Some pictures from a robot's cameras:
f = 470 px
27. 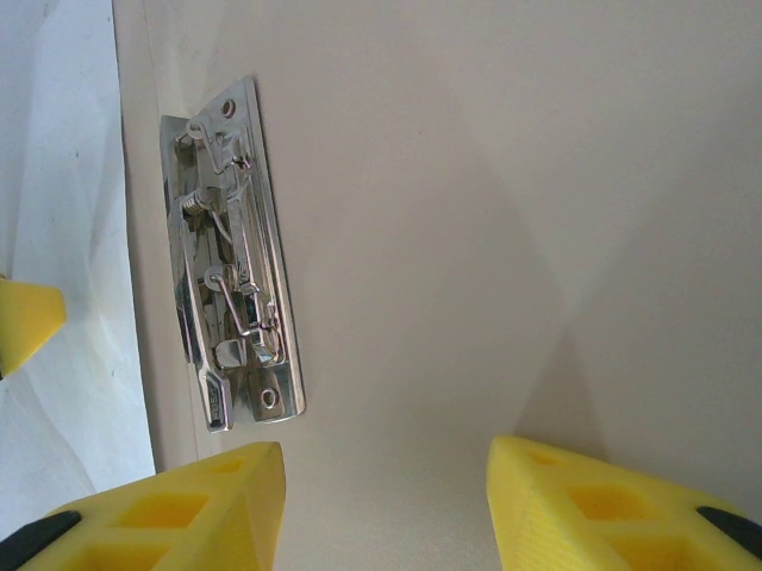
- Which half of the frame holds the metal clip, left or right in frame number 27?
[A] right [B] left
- B
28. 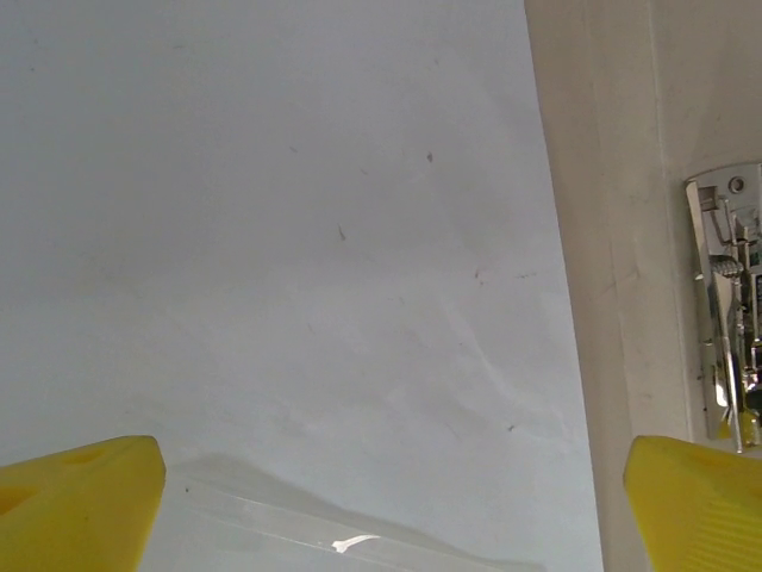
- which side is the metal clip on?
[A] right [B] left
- A
